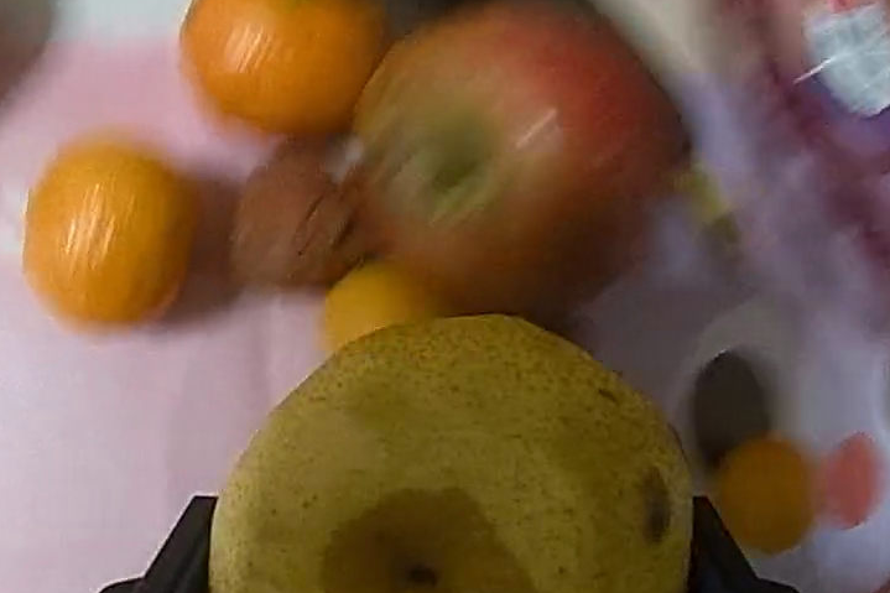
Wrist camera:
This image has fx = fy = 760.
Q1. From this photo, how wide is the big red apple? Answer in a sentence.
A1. The big red apple is roughly 6.3 cm across.

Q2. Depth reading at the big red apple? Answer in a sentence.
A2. The big red apple is at a depth of 13.0 cm.

